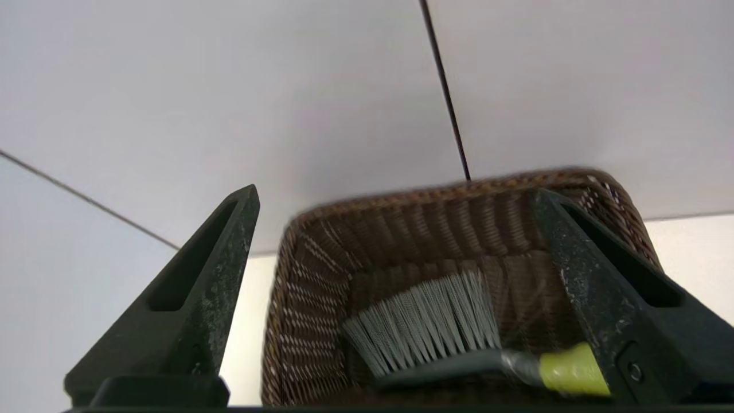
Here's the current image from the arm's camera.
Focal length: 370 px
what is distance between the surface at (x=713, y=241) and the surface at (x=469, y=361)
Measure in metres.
~0.263 metres
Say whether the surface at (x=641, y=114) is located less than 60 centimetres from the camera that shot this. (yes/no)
Yes
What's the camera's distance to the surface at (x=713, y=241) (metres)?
~0.335 metres
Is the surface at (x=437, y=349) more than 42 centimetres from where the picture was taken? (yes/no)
No
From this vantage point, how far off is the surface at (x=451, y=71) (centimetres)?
~23.7 centimetres
